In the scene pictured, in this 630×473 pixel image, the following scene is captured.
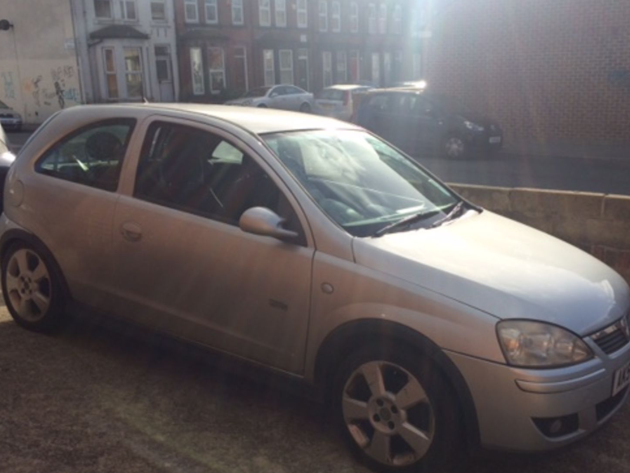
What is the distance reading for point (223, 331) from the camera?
3963 millimetres

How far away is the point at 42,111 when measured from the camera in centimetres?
3486

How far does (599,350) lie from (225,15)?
3863 centimetres

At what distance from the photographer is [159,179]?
437cm

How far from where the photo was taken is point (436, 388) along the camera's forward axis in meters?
3.15

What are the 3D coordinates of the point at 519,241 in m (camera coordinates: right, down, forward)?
(1.16, 0.03, 3.95)

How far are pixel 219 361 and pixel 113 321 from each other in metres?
0.98

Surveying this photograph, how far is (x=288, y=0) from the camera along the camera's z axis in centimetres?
4334

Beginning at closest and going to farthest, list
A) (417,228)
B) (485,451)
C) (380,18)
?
1. (485,451)
2. (417,228)
3. (380,18)

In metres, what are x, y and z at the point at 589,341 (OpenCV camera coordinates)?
(1.26, 0.48, 3.17)

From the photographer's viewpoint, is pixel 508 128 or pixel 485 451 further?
pixel 508 128

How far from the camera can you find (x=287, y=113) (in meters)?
4.81

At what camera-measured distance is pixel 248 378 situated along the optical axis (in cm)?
392

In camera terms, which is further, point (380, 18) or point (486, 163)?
point (380, 18)

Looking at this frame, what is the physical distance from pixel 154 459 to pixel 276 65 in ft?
134

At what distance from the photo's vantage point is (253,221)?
3.60 meters

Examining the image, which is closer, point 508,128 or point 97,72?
point 508,128

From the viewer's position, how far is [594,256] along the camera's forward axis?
16.8 feet

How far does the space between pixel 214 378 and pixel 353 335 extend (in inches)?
58.8

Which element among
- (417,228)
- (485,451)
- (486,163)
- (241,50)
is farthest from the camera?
(241,50)

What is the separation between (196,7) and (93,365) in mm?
36028

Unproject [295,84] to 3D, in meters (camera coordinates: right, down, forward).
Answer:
(-1.19, -9.57, 44.54)

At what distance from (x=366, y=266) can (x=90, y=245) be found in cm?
209
